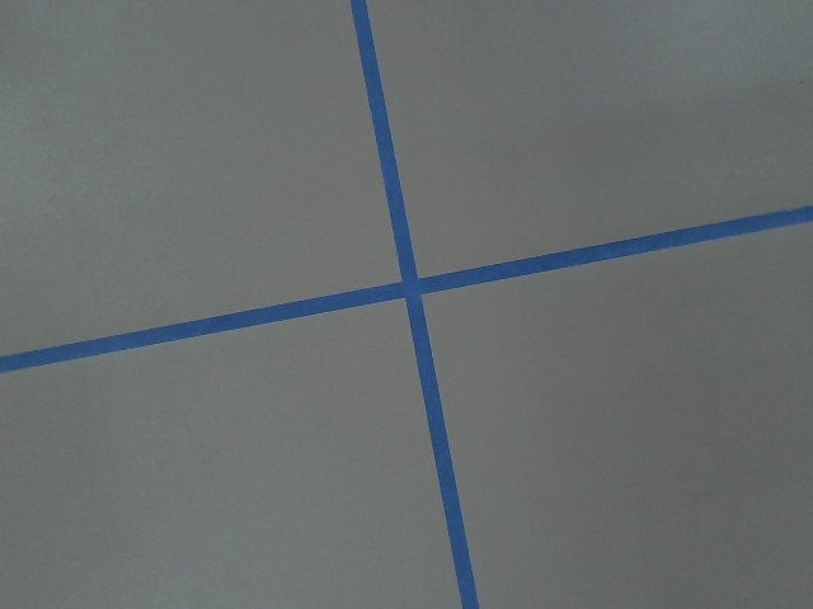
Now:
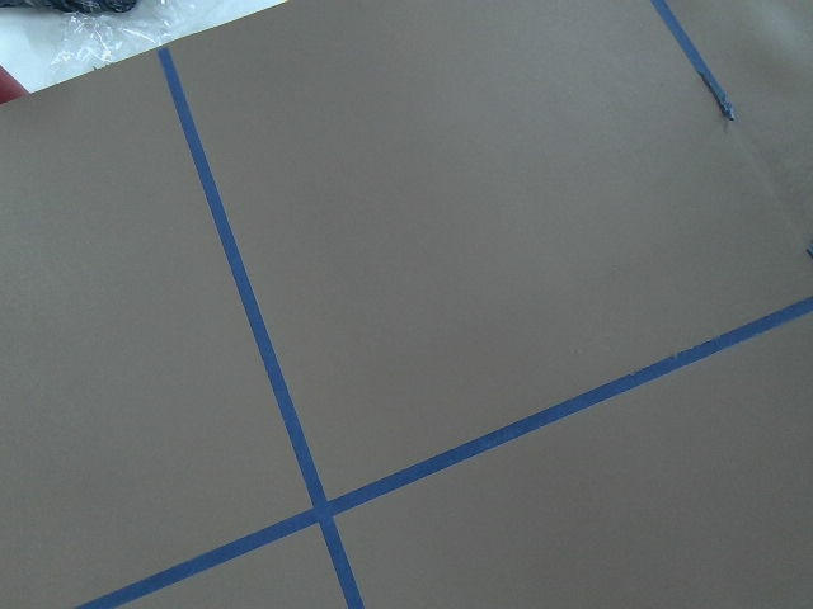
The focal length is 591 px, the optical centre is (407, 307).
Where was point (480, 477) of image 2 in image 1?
[591, 287]
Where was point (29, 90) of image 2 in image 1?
out of view
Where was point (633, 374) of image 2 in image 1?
[791, 211]
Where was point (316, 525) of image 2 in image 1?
[402, 300]
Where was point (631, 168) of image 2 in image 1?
out of view
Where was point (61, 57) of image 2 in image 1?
out of view
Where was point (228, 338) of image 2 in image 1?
[336, 78]
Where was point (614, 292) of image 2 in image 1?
[795, 112]
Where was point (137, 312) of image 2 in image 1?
[237, 30]
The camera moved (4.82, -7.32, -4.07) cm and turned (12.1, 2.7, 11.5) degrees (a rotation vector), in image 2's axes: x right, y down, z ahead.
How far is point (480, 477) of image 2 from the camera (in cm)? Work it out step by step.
Match in image 1: (591, 287)
Lens distortion: small
Corrected for the turn = (591, 287) rotated by (-12.1, -2.7, -11.5) degrees = (567, 378)
Shift in y = 378 - 477 = -99 px
Pixels from centre = 378 - 307 = 71 px
Depth = (focal length * move down - pixels from centre * move ahead) / shift = (591 * (-7.32) - 71 * (-4.07)) / (-99) = (-4326.12 - (-288.97)) / (-99) = -4037.15 / (-99) = 40.8 cm
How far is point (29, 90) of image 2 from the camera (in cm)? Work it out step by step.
Match in image 1: out of view, so can't triangulate
Depth by eye ≈ 57.9 cm
